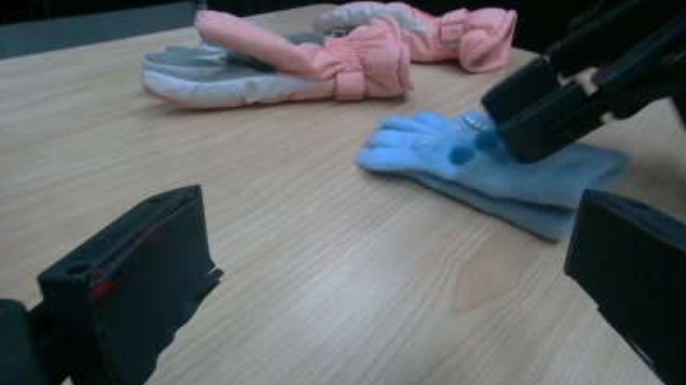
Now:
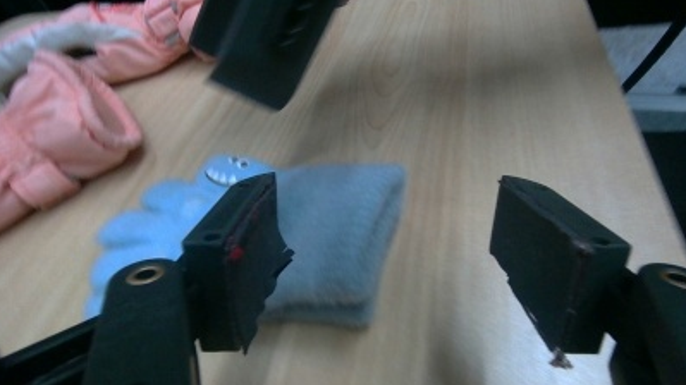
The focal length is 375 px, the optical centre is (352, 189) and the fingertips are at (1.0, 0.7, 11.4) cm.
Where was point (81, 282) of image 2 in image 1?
[352, 144]
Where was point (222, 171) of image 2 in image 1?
[479, 120]
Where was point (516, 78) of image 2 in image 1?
out of view
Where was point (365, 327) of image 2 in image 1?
[557, 241]
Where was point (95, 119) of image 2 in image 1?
[406, 60]
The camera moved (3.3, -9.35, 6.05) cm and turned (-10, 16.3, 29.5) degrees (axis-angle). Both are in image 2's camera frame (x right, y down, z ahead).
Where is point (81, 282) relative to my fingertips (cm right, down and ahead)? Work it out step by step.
In image 1: (352, 144)
Lens distortion: small
Without the rotation = (352, 144) rotated by (10, -16.3, -29.5) degrees = (203, 109)
Shift in y = 109 - 282 = -173 px
Pixels from centre = 109 - 189 = -80 px
Depth = (focal length · move down - pixels from centre · move ahead) / shift = (375 · (-9.35) - (-80) · 6.05) / (-173) = (-3506.25 - (-484)) / (-173) = -3022.25 / (-173) = 17.5 cm
Right of the camera ≈ -12.8 cm
Down from the camera ≈ 4.4 cm
From the fingertips = (right, down, depth) - fingertips = (-12.8, 4.4, 17.5) - (1.0, 0.7, 11.4) = (-13.8, 3.7, 6.1) cm
Would closing now pinch that exact spot? no
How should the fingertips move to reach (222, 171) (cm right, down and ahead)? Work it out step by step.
In image 1: (479, 120)
Lens distortion: small
Without the rotation = (479, 120) rotated by (10, -16.3, -29.5) degrees = (309, 27)
Shift in y = 27 - 171 = -144 px
Pixels from centre = 27 - 189 = -162 px
Depth = (focal length · move down - pixels from centre · move ahead) / shift = (375 · (-9.35) - (-162) · 6.05) / (-144) = (-3506.25 - (-980.1)) / (-144) = -2526.15 / (-144) = 17.5 cm
Right of the camera = (x - centre x) · depth / focal length = (222 - 352) · 17.5 / 375 = -6.1 cm
Down from the camera = (y - centre y) · depth / focal length = (171 - 189) · 17.5 / 375 = -0.8 cm
From the fingertips = (right, down, depth) - fingertips = (-6.1, -0.8, 17.5) - (1.0, 0.7, 11.4) = (-7.1, -1.5, 6.1) cm
Would closing now pinch that exact spot? no
